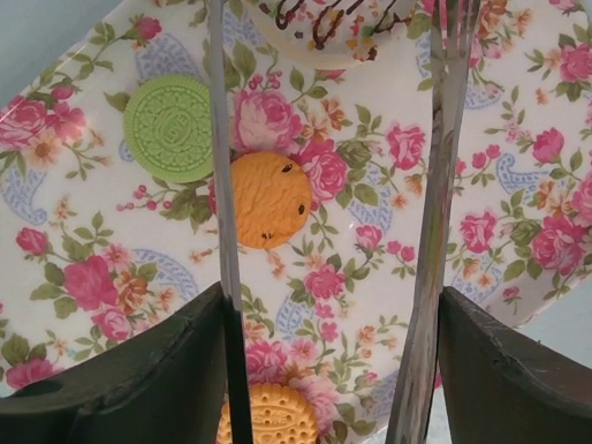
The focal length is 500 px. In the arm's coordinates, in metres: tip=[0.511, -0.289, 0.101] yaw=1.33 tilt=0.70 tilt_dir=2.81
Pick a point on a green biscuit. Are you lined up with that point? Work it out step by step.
Green biscuit: pixel (169, 111)
Going straight down, the gripper lands at: (325, 242)
Error right in the picture ≈ -0.065 m
Error up in the picture ≈ 0.058 m
Picture right, in the arm's axes = (cos(yaw), sin(yaw)) = (cos(1.33), sin(1.33)) = (0.238, 0.971)
Picture up, in the arm's axes = (-sin(yaw), cos(yaw)) = (-0.971, 0.238)
Move = error right × picture right + error up × picture up = -0.065 × (0.238, 0.971) + 0.058 × (-0.971, 0.238) = (-0.072, -0.049) m
Goal = tip + move = (0.511, -0.289) + (-0.072, -0.049) = (0.439, -0.338) m
Length of the move = √((-0.072)² + (-0.049)²) = 0.087 m
Lined up (within 0.02 m)? 0.087 ≥ 0.02, so no
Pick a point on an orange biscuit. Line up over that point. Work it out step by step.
Orange biscuit: pixel (271, 186)
Going straight down, the gripper lands at: (325, 242)
Error right in the picture ≈ -0.024 m
Error up in the picture ≈ 0.026 m
Picture right, in the arm's axes = (cos(yaw), sin(yaw)) = (cos(1.33), sin(1.33)) = (0.238, 0.971)
Picture up, in the arm's axes = (-sin(yaw), cos(yaw)) = (-0.971, 0.238)
Move = error right × picture right + error up × picture up = -0.024 × (0.238, 0.971) + 0.026 × (-0.971, 0.238) = (-0.031, -0.017) m
Goal = tip + move = (0.511, -0.289) + (-0.031, -0.017) = (0.480, -0.306) m
Length of the move = √((-0.031)² + (-0.017)²) = 0.035 m
Lined up already (within 0.02 m)? 0.035 ≥ 0.02, so no
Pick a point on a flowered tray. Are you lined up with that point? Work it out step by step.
Flowered tray: pixel (44, 247)
Going straight down, the gripper lands at: (325, 242)
Error right in the picture ≈ -0.127 m
Error up in the picture ≈ 0.000 m
Picture right, in the arm's axes = (cos(yaw), sin(yaw)) = (cos(1.33), sin(1.33)) = (0.238, 0.971)
Picture up, in the arm's axes = (-sin(yaw), cos(yaw)) = (-0.971, 0.238)
Move = error right × picture right + error up × picture up = -0.127 × (0.238, 0.971) + 0.000 × (-0.971, 0.238) = (-0.030, -0.123) m
Goal = tip + move = (0.511, -0.289) + (-0.030, -0.123) = (0.481, -0.412) m
Length of the move = √((-0.030)² + (-0.123)²) = 0.127 m
Lined up (within 0.02 m)? 0.127 ≥ 0.02, so no
